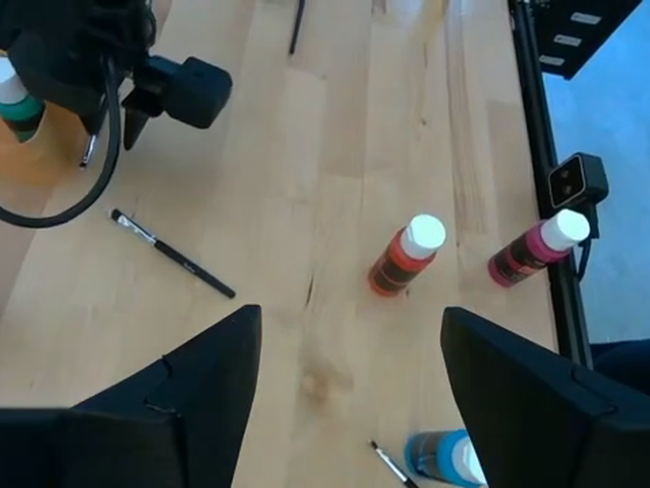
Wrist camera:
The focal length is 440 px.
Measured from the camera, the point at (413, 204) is 0.440 metres away.
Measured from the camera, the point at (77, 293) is 0.347 metres away.
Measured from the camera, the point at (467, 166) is 0.473 metres away.
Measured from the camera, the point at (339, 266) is 0.398 metres away.
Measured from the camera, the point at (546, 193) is 0.464 metres away.
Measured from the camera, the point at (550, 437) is 0.066 metres away.
